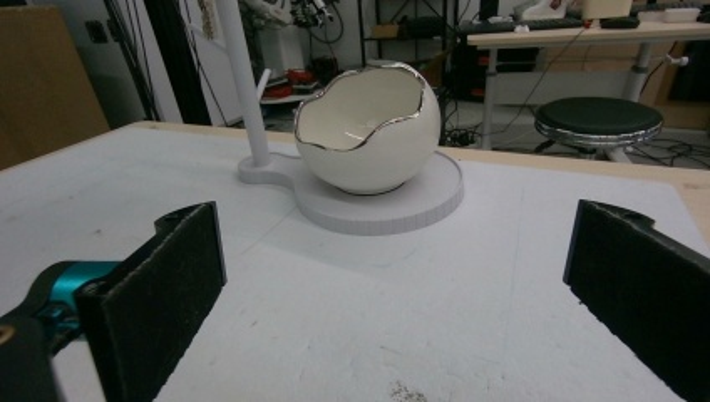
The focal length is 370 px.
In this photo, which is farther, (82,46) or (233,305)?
(82,46)

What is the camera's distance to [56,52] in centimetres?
151.1

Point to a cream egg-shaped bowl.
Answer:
[369, 133]

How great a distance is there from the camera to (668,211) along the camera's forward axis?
0.972 feet

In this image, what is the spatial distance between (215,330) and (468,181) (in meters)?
0.267

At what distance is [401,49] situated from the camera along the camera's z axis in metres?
2.965

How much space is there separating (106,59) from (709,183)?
2.263 m

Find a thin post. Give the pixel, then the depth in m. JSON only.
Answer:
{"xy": [241, 82], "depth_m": 0.372}

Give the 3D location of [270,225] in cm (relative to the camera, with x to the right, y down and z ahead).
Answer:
(-7.7, 2.3, 33.3)

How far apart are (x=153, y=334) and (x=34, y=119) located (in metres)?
1.956

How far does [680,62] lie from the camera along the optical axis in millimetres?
1410

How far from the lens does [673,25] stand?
1089mm

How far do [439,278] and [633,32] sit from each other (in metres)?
1.263

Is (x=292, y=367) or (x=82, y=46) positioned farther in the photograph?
(x=82, y=46)

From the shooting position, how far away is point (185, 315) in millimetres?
72

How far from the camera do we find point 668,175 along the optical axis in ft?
1.265

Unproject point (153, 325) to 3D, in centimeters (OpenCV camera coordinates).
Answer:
(-3.4, 2.1, 6.1)

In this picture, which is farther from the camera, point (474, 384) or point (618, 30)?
point (618, 30)

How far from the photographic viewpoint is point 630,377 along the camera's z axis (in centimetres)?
18.1
